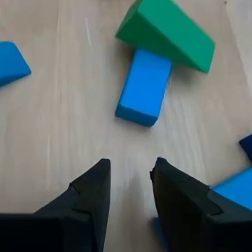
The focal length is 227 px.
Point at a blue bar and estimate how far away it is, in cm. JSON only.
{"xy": [145, 87], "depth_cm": 13.5}
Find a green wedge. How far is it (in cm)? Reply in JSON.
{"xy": [166, 31], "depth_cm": 13.2}
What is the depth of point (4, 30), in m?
0.154
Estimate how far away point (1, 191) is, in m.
0.116
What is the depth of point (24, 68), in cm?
14.2
